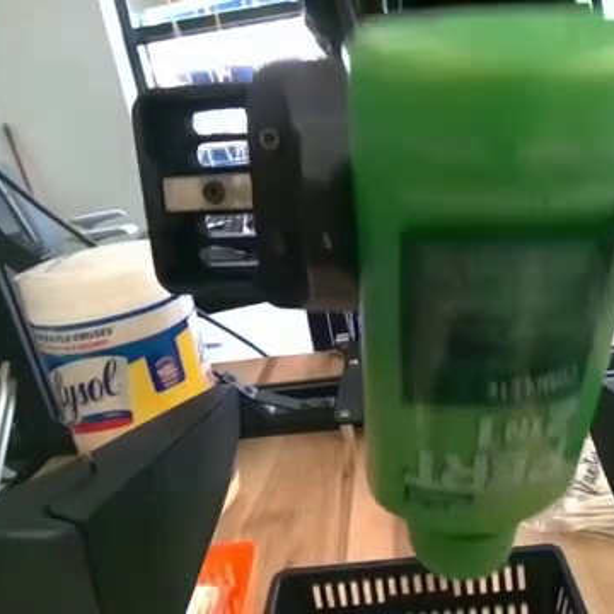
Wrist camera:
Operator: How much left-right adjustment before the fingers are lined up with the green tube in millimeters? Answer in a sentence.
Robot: Measured sideways from the fingers, the position of the green tube is 4 millimetres right.
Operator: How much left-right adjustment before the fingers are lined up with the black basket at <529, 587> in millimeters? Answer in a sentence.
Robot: The left-right offset of the black basket with respect to the end effector is 72 millimetres right.
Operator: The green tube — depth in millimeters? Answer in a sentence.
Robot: The green tube has a depth from the camera of 54 millimetres.
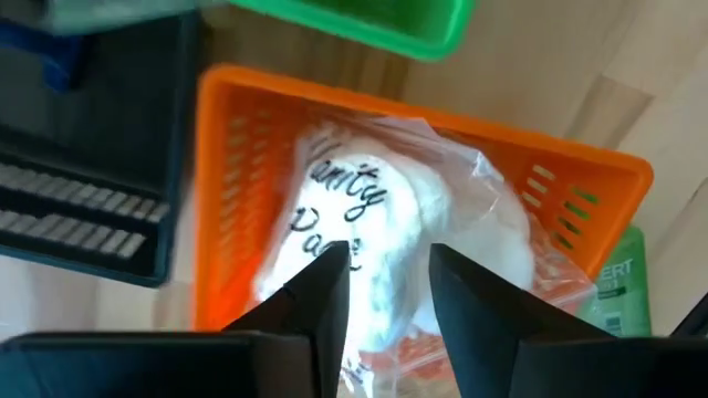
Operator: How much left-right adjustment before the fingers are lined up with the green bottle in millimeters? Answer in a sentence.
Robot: Measured sideways from the fingers, the position of the green bottle is 126 millimetres right.
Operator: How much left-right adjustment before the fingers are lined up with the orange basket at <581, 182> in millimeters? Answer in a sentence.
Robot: The left-right offset of the orange basket with respect to the end effector is 74 millimetres right.
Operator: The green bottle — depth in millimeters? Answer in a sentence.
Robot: The green bottle has a depth from the camera of 186 millimetres.
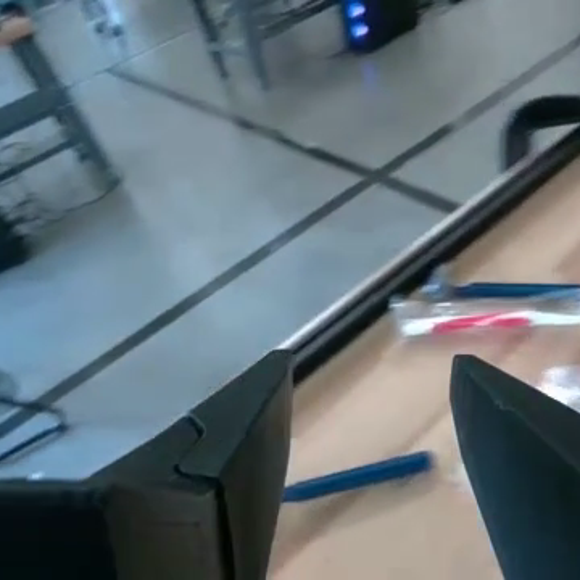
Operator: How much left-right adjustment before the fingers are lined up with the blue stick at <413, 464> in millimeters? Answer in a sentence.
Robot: Measured sideways from the fingers, the position of the blue stick at <413, 464> is 41 millimetres right.
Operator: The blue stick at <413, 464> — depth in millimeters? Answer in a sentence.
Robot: The blue stick at <413, 464> has a depth from the camera of 310 millimetres.
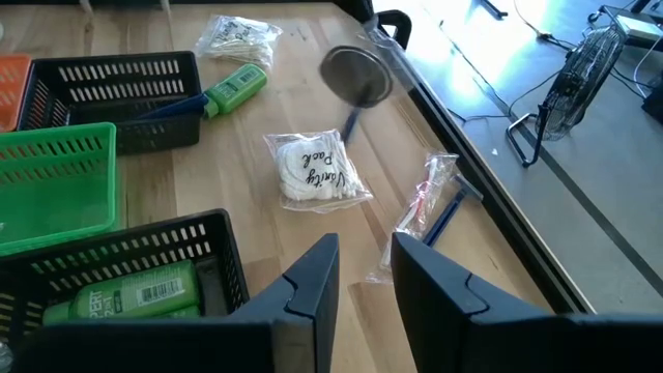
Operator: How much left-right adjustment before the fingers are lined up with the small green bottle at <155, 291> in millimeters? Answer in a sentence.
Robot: Measured sideways from the fingers, the position of the small green bottle at <155, 291> is 147 millimetres left.
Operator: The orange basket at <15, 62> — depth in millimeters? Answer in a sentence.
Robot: The orange basket has a depth from the camera of 331 millimetres.
